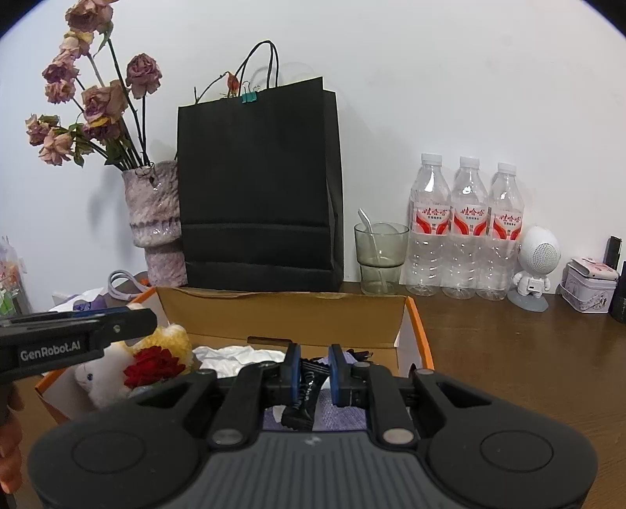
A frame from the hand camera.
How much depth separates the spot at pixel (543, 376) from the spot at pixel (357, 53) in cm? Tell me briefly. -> Close to 11.2 centimetres.
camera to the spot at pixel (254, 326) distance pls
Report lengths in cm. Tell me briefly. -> Approximately 35.2 centimetres.
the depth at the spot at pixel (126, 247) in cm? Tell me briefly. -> Looks like 65.0 centimetres.
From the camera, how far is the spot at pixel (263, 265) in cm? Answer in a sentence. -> The camera is 43.4 centimetres from the spot at pixel (263, 265).
